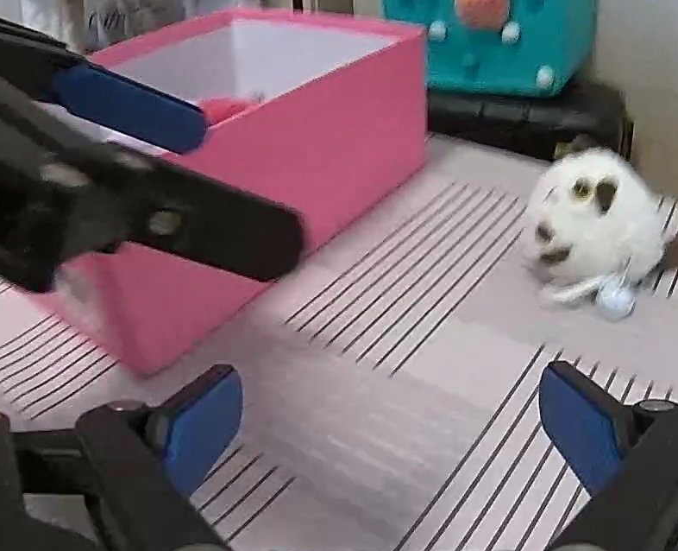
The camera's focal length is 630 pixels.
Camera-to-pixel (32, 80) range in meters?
I'd say 0.19 metres.
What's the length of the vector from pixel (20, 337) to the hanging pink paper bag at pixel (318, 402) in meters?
The camera can't see the hanging pink paper bag from here.
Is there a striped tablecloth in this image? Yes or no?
yes
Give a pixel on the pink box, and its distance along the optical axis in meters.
(311, 153), 0.37 metres
